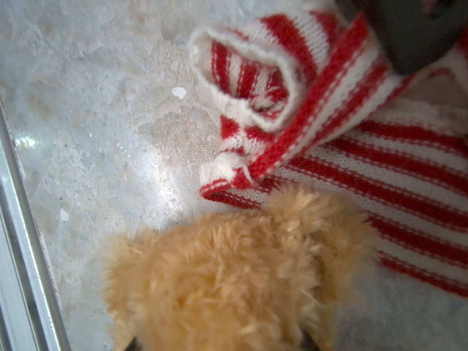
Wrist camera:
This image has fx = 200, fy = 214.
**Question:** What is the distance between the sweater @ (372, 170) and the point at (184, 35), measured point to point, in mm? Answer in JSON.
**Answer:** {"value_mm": 131}

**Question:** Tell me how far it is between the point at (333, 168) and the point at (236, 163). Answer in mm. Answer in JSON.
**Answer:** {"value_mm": 53}

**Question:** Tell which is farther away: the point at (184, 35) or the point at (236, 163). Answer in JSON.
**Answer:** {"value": "point at (184, 35)"}

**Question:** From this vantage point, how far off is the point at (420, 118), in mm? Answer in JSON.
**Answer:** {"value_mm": 108}

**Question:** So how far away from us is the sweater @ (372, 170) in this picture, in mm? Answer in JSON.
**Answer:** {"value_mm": 107}

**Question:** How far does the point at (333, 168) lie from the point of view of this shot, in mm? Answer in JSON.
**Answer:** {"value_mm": 109}

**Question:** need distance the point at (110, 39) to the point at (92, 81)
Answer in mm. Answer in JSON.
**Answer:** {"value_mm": 29}

